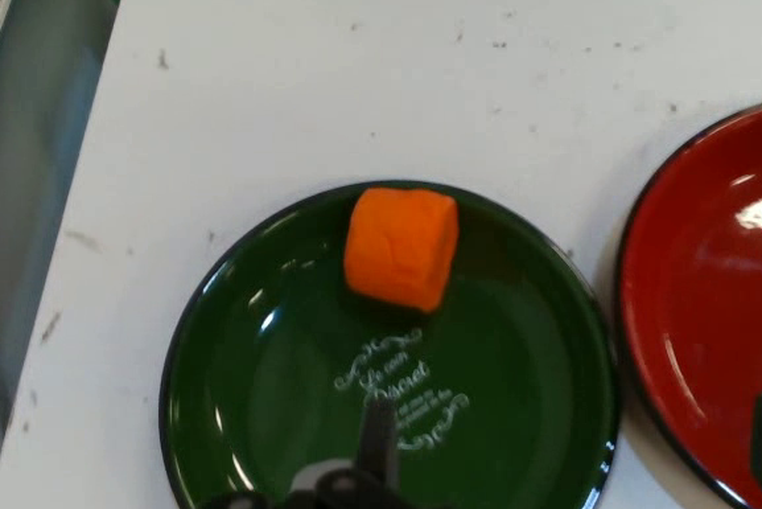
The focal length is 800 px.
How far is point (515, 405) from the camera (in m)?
0.406
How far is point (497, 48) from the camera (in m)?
0.499
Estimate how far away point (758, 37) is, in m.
0.489
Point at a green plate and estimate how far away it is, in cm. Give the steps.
Pixel: (515, 401)
Opposite edges: (172, 340), (614, 378)
Apparent size = √((614 - 172)² + (378 - 340)²) = 444 px
Real size ≈ 21.8 cm
Distance from the camera = focal length × real size / apparent size = 800 × 21.8 / 444 = 39.3 cm
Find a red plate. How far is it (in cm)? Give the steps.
Pixel: (713, 321)
Opposite edges: (729, 117), (729, 503)
Apparent size = 503 - 117 = 386 px
Real size ≈ 19.8 cm
Distance from the camera = focal length × real size / apparent size = 800 × 19.8 / 386 = 41.0 cm
